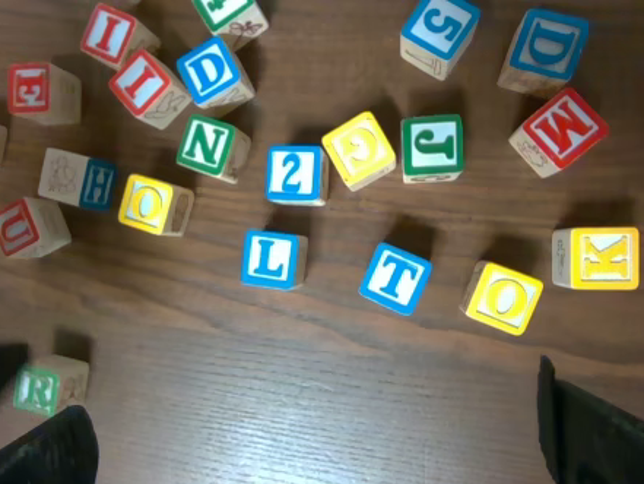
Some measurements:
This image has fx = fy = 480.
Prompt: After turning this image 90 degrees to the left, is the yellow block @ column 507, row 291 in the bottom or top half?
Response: Top

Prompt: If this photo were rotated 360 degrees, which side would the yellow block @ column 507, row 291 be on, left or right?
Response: Right

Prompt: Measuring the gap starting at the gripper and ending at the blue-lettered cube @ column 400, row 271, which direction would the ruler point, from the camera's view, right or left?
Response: Right

